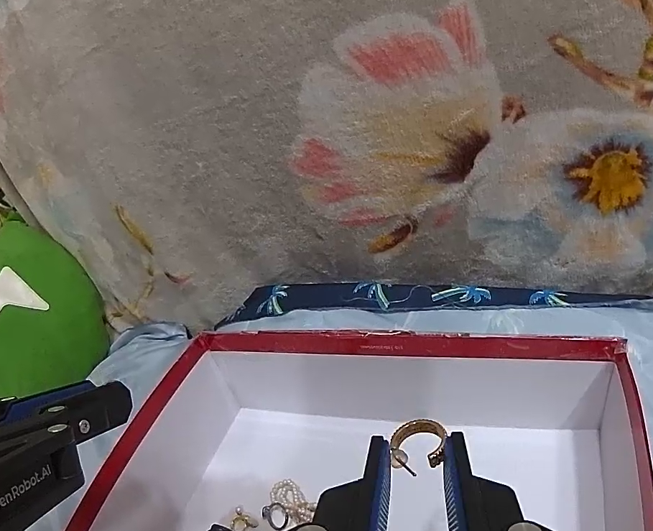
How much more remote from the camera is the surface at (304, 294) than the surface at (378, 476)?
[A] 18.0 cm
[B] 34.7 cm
[B]
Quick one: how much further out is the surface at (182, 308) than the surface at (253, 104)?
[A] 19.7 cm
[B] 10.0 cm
[A]
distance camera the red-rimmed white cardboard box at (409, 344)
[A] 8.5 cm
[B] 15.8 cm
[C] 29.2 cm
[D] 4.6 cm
[C]
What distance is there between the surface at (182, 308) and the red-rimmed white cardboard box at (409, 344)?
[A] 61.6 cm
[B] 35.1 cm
[B]
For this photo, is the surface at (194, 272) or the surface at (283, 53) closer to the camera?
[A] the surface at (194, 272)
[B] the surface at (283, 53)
[B]
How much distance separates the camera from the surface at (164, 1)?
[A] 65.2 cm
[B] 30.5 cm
[B]
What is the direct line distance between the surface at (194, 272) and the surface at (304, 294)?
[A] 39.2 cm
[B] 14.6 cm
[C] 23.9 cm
[B]
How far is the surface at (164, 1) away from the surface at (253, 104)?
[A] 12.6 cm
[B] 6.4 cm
[A]
